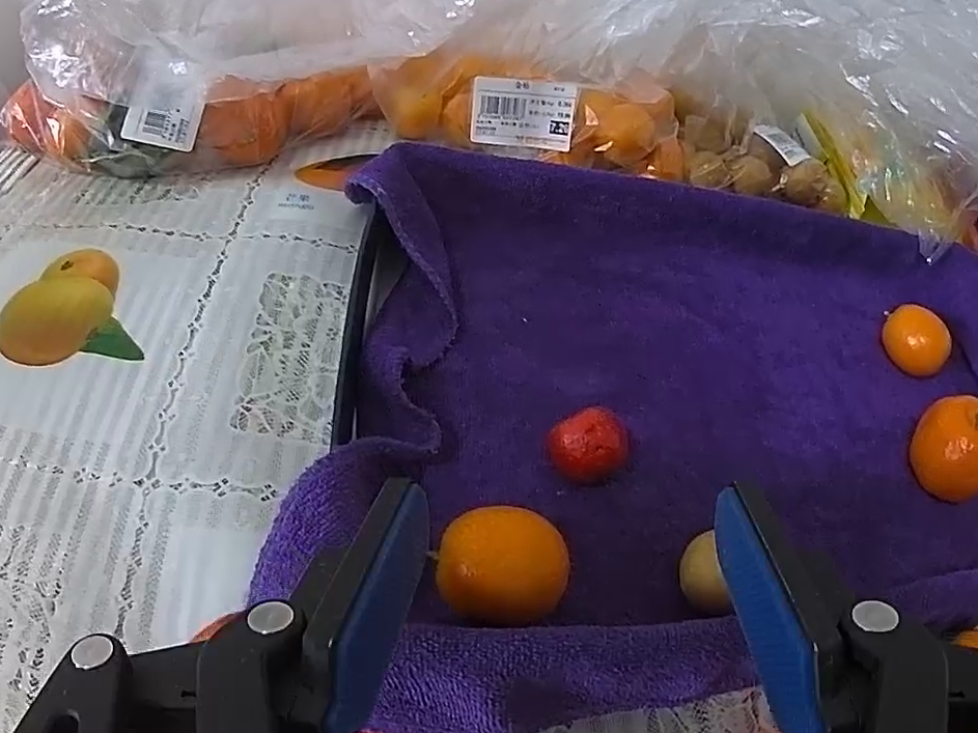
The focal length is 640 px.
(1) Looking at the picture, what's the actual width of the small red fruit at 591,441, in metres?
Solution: about 0.024 m
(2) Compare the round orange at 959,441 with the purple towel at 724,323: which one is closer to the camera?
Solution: the round orange
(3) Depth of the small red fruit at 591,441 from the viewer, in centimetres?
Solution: about 18.6 cm
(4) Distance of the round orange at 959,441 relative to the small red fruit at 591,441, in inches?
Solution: about 5.8 in
